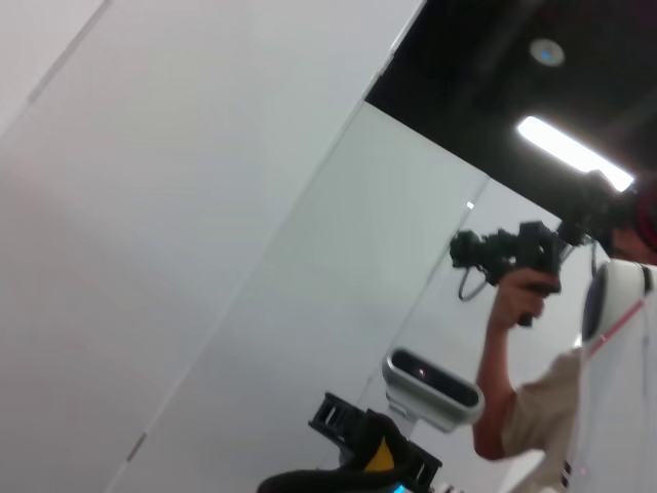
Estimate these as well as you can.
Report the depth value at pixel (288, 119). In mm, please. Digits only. 931
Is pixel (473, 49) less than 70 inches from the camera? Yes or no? No
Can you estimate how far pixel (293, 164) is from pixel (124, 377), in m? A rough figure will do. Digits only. 0.38
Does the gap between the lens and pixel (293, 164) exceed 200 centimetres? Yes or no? No
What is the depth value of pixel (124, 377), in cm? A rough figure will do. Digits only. 87
